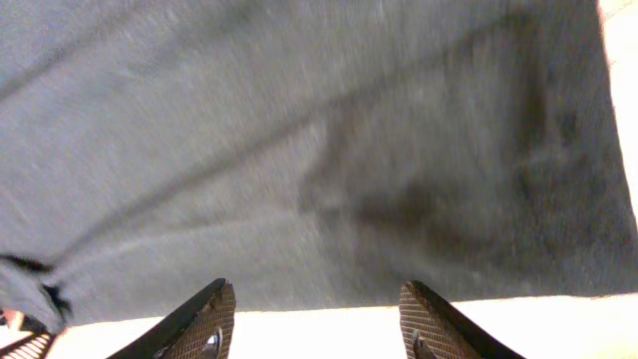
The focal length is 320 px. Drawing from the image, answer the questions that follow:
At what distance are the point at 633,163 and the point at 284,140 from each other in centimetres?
10.9

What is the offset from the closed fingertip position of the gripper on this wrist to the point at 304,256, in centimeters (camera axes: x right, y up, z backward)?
(-0.5, -0.4, -6.5)

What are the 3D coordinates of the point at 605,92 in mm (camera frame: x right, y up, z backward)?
(75, 22, -83)

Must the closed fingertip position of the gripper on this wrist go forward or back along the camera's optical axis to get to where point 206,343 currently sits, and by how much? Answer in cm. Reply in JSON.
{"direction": "back", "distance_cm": 2.0}

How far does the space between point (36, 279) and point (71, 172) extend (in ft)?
0.78

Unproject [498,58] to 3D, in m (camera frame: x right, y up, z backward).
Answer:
(0.051, 0.033, -0.089)

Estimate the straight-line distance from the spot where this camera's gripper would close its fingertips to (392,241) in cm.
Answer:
5.1

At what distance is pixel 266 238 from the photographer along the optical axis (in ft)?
0.54

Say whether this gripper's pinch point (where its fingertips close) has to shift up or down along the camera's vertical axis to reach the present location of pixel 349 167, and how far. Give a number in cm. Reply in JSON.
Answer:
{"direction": "up", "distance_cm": 3.9}

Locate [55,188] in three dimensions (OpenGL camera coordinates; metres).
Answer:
(-0.193, -0.008, -0.237)

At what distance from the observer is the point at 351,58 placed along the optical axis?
0.344 feet

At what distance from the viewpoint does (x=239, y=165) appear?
0.485ft

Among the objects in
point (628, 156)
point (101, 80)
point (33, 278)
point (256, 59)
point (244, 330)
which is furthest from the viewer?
point (33, 278)

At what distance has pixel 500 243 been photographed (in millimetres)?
115

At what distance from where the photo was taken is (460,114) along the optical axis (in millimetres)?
100

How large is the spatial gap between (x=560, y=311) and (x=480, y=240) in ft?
0.13

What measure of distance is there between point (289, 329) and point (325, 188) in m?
0.11

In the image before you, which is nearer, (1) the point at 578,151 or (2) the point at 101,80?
(1) the point at 578,151

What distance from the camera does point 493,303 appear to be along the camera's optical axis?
128 mm

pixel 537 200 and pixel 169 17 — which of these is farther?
pixel 169 17

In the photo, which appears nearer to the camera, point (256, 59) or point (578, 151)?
point (578, 151)

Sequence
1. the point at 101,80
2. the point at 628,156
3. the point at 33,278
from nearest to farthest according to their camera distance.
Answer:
the point at 628,156
the point at 101,80
the point at 33,278

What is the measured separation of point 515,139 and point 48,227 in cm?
35.0

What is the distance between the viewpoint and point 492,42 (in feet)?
0.29

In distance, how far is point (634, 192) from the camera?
91 mm

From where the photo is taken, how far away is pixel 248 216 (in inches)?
6.41
